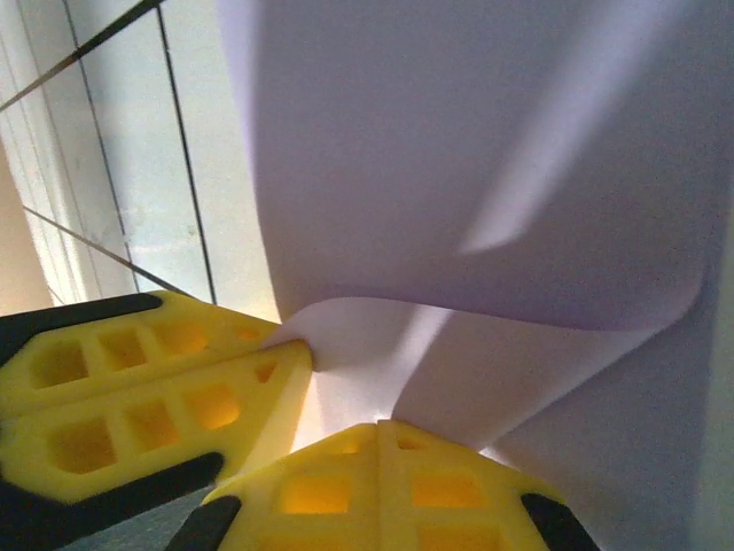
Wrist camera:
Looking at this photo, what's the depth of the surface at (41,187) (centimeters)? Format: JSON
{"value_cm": 38.2}

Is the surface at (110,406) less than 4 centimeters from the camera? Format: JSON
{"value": false}

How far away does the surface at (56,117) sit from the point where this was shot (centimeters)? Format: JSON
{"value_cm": 26.9}

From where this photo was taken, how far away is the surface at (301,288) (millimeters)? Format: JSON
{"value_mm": 116}

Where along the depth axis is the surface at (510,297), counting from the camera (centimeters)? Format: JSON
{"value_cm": 7.1}

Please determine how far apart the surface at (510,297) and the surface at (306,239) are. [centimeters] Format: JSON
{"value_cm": 5.4}

